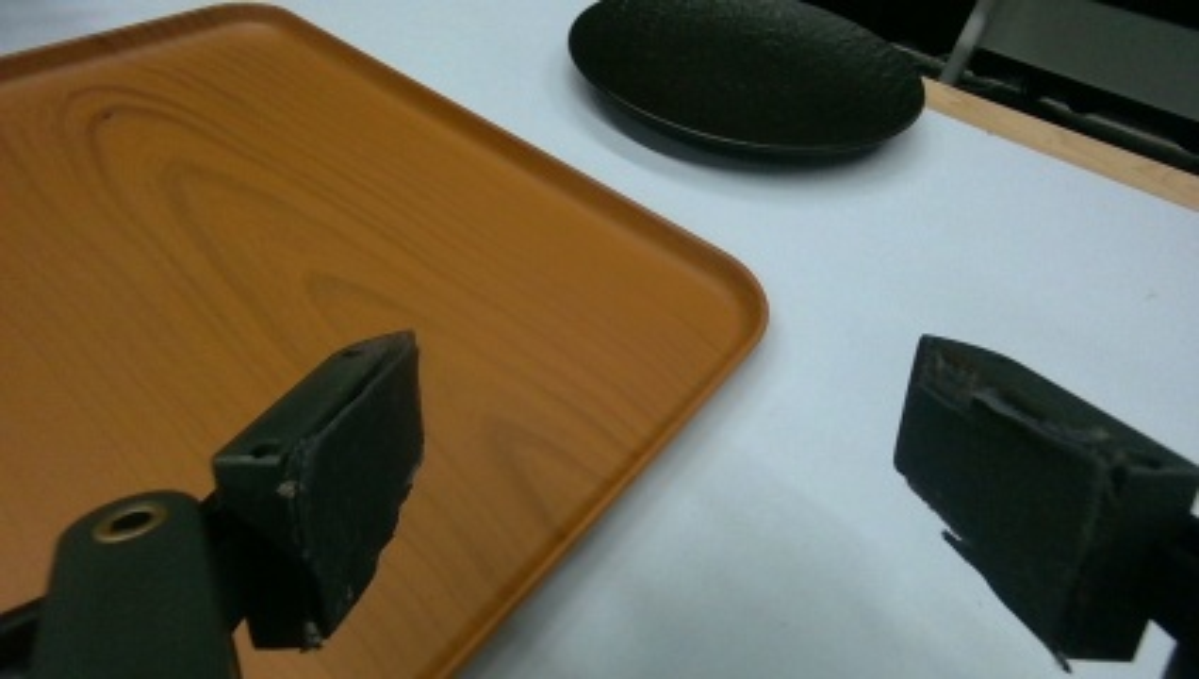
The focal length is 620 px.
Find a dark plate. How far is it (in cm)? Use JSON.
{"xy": [756, 77], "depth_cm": 37.3}
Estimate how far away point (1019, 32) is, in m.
1.396
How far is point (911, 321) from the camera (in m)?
0.257
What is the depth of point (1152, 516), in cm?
6.0
